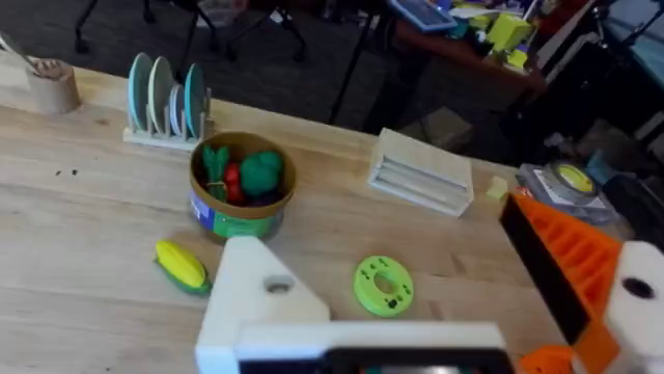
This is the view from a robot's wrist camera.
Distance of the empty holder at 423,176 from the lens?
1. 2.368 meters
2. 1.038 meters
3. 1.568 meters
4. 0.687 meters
4.
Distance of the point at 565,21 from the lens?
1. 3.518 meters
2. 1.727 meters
1.
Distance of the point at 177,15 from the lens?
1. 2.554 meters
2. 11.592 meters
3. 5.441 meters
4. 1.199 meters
1.
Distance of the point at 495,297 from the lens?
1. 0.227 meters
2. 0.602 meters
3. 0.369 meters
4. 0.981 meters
2.
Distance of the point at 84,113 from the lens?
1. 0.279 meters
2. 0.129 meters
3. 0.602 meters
3.
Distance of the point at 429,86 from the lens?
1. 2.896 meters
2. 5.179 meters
1.
